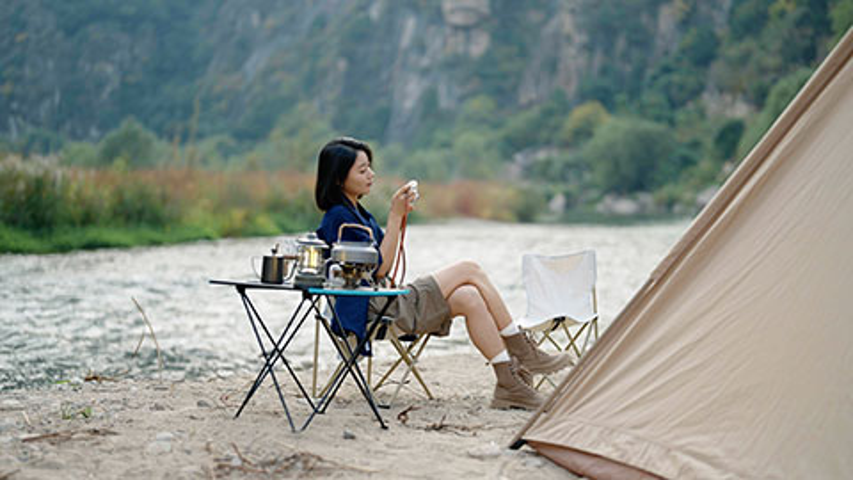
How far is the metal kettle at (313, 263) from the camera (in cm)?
319.7
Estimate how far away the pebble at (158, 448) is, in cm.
285.0
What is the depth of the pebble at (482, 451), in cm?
295.9
